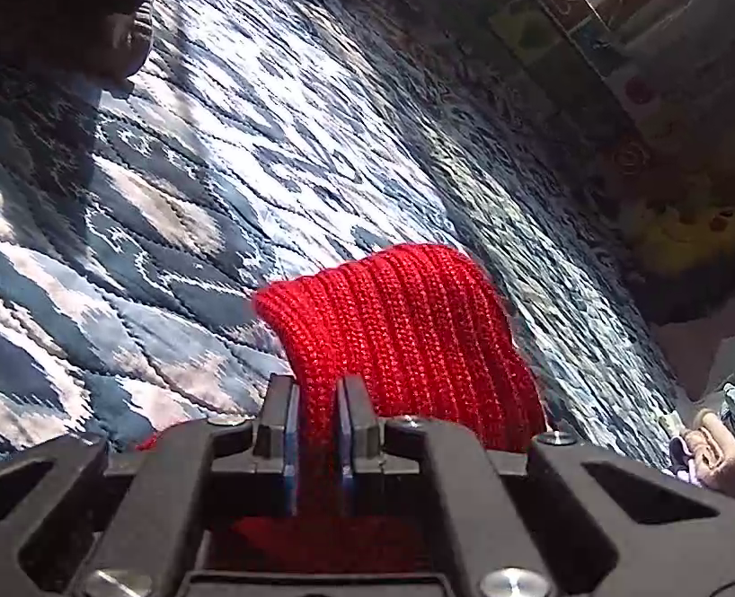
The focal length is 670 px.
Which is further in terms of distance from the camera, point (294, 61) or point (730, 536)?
point (294, 61)

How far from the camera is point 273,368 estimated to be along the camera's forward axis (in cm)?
31.5

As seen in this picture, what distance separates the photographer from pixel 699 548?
6.6 centimetres

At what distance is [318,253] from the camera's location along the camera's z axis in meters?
0.42

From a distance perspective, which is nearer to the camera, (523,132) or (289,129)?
(289,129)

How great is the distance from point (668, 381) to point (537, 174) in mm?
613

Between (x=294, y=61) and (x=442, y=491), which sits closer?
(x=442, y=491)

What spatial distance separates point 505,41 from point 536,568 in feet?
5.78

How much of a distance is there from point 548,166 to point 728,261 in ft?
1.89

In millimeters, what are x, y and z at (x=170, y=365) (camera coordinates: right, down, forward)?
(-77, 27, 255)

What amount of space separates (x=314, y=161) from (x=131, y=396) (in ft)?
1.06

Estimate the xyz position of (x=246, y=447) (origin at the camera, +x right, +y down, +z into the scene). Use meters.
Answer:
(-0.020, 0.026, 0.111)

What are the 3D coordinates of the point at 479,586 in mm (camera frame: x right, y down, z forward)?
(12, 30, 64)

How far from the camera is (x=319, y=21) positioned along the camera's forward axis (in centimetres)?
91.5

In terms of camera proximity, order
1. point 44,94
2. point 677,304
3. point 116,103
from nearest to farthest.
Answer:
point 44,94 < point 116,103 < point 677,304

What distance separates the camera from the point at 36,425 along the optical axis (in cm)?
18.9

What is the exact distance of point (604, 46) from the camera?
5.293ft

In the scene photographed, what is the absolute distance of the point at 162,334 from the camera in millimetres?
263

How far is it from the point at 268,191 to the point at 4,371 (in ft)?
0.83

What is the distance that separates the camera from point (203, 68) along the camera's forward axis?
474 millimetres

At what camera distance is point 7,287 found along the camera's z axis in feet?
0.69

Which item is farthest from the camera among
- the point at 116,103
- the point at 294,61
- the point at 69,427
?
the point at 294,61

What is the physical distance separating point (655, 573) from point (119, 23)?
381 millimetres
